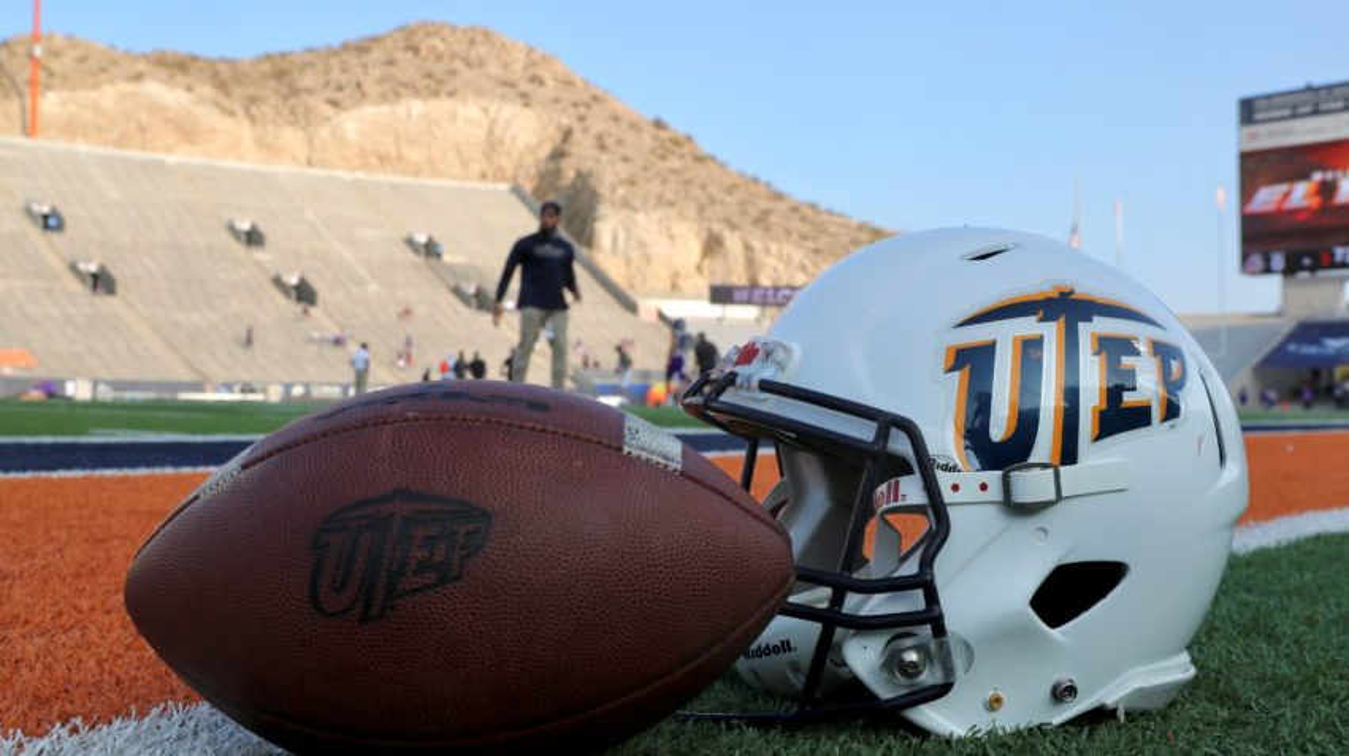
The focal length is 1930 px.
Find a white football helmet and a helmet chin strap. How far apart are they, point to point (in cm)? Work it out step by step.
White football helmet: pixel (983, 485), depth ≈ 101.3 cm
Helmet chin strap: pixel (991, 492), depth ≈ 101.3 cm
Offset in the image plane ≈ 0.5 cm
Depth offset = 101.3 − 101.3 = 0.0 cm
Total distance = √(offset in the image plane² + depth offset²) = √(0.5² + 0.0²) = 0.5 cm
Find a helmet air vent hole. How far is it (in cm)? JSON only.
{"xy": [1075, 590], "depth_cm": 106.2}
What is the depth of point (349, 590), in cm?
87.5
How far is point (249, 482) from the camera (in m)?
0.92
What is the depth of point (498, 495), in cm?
89.5
